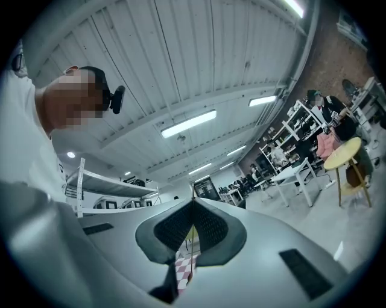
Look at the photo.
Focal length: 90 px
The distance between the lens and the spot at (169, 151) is 9.6 ft.
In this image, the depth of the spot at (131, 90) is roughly 3.6 ft.
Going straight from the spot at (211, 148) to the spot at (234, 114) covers 5.3 ft.
